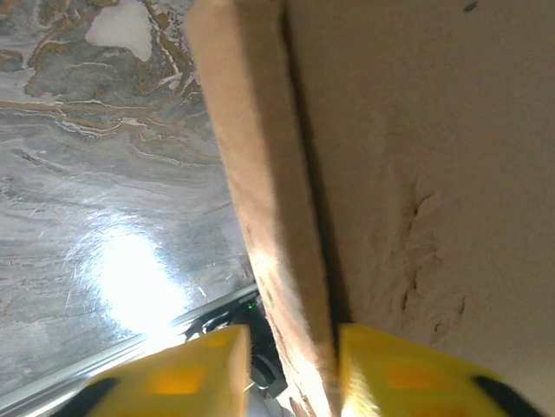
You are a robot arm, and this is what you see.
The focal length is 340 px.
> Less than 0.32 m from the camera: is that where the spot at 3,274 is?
yes
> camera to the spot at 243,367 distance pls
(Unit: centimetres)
about 8.2 cm
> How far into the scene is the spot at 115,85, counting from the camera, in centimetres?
about 11.5 cm
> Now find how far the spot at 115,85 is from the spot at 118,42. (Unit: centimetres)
about 1.6 cm
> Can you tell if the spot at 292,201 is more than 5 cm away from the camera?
yes
